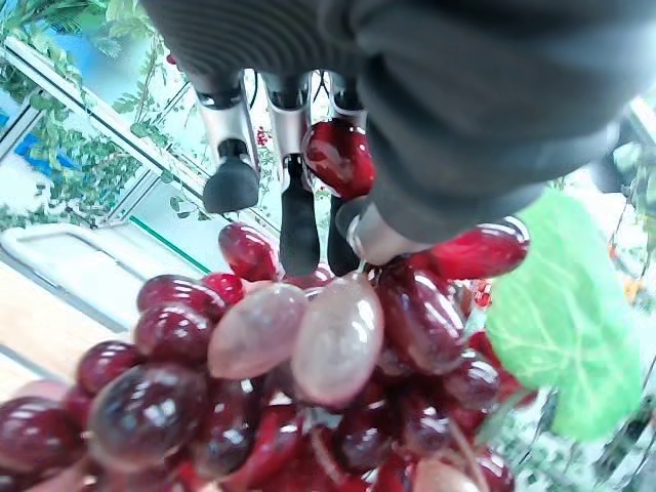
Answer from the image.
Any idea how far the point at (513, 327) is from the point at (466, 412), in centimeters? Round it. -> It comes to 9 cm.
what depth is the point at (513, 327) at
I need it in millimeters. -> Approximately 182 mm.
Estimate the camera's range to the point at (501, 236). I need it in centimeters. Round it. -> The camera is 11 cm from the point at (501, 236).
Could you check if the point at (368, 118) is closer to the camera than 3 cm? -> no
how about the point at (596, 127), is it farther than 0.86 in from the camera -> yes
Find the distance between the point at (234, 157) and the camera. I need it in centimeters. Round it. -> 14 cm.
